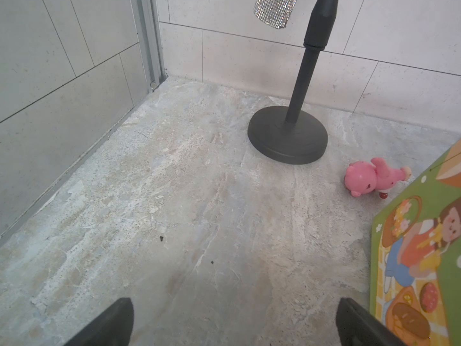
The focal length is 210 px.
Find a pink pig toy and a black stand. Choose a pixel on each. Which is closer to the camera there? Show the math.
Pink pig toy: at (367, 177), depth ~ 23.1 cm
Black stand: at (288, 134), depth ~ 28.6 cm
Depths: 23.1 < 28.6
Closer to the camera: pink pig toy
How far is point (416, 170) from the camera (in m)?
0.281
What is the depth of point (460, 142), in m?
0.142
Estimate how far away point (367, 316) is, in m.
0.079
